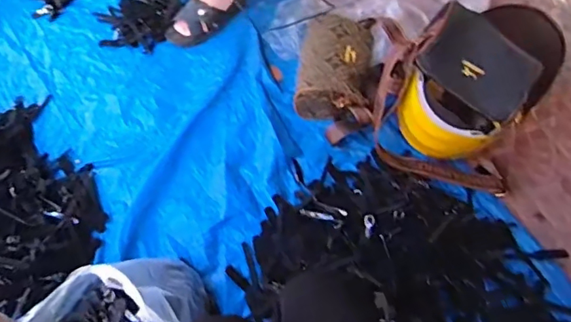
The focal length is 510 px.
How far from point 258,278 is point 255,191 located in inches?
7.28

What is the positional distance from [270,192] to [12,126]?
2.046 feet

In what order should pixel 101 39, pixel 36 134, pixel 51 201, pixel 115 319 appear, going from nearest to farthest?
pixel 115 319 → pixel 51 201 → pixel 36 134 → pixel 101 39

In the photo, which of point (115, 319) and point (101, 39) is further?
point (101, 39)

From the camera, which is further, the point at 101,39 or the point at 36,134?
the point at 101,39

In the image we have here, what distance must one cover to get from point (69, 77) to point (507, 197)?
1.050 m

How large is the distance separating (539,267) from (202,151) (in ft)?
2.373

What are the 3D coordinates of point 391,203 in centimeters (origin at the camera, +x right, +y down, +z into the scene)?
(21.1, 8.5, 102.0)

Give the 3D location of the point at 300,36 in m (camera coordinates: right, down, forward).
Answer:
(0.037, -0.301, 1.240)

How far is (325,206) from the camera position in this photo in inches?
40.16

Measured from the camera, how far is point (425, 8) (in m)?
1.253

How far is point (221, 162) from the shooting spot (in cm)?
109.9

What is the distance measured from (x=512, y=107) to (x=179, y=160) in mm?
692

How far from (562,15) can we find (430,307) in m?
0.905

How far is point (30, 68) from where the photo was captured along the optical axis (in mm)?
1278

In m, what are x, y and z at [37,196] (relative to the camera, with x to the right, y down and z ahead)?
(-0.500, 0.071, 1.039)

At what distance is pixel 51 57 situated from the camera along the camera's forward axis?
4.244 ft

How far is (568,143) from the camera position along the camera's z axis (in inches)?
45.36

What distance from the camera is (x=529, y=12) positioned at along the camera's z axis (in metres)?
1.006

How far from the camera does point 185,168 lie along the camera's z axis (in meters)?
1.107

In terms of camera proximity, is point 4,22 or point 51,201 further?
point 4,22

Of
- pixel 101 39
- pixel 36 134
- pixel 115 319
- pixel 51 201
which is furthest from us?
pixel 101 39

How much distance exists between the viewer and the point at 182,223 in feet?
3.408
